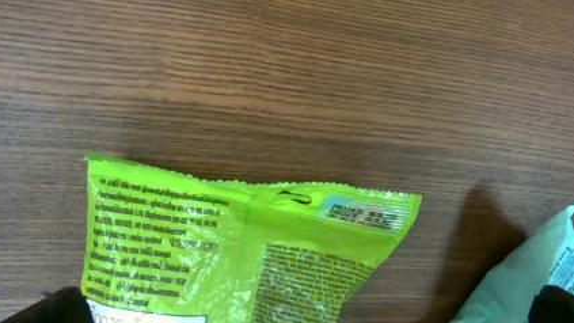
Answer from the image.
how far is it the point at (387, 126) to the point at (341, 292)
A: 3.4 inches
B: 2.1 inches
A: 3.4 inches
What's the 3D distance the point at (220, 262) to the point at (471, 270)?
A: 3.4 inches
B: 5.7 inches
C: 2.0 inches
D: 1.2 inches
B: 5.7 inches
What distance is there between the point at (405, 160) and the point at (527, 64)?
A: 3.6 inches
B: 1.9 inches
A: 3.6 inches
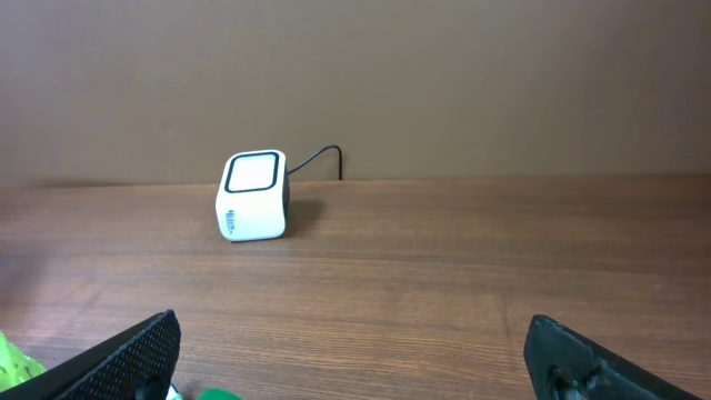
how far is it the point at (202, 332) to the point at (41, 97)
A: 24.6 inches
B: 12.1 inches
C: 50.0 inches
A: 24.6 inches
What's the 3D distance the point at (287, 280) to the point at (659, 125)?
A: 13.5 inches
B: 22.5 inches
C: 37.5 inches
B: 22.5 inches
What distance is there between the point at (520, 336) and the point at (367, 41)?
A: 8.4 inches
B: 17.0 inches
B: 17.0 inches
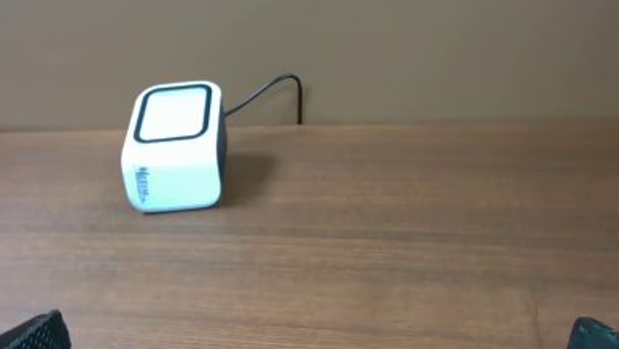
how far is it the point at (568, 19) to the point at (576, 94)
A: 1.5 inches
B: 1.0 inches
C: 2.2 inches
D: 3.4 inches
D: 3.4 inches
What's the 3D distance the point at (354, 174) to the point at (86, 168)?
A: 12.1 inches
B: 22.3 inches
A: 12.1 inches
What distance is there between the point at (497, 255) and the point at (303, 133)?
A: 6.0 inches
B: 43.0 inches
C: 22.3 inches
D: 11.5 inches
D: 11.5 inches
